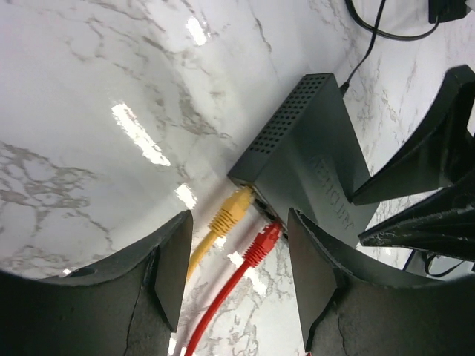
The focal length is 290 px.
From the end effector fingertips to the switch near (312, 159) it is 8.0 centimetres.
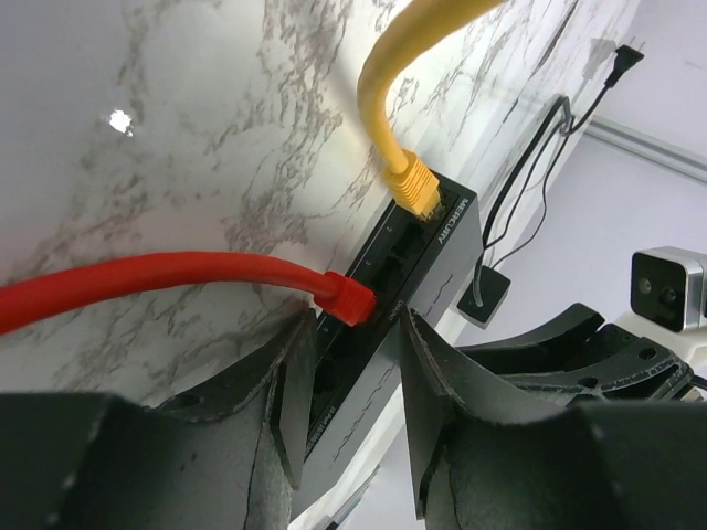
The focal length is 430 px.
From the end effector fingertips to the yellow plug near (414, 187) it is 4.9 centimetres.
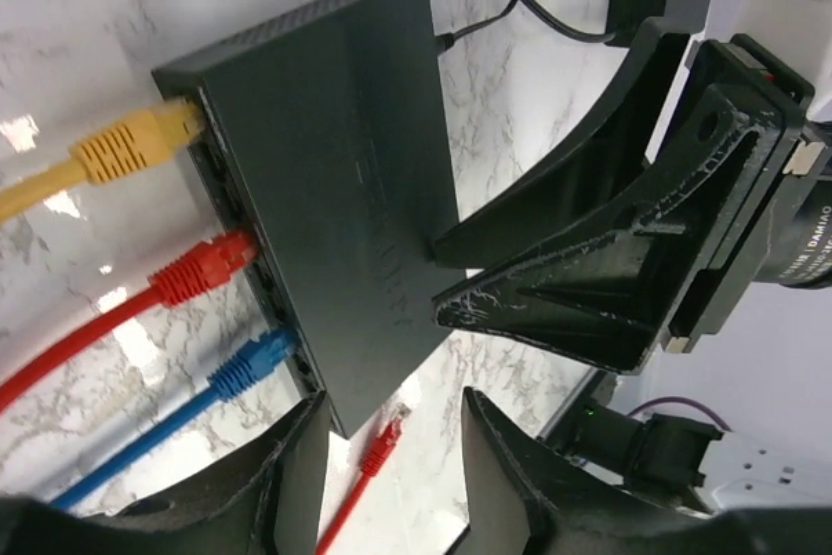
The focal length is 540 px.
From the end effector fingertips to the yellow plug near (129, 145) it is 9.7 centimetres.
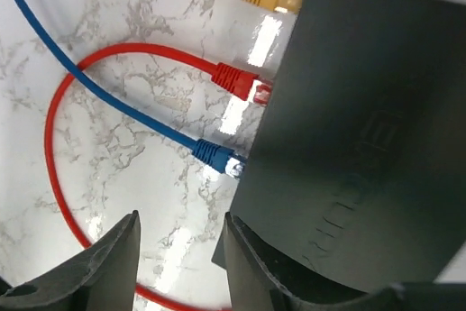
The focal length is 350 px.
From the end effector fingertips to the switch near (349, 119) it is 8.5 centimetres.
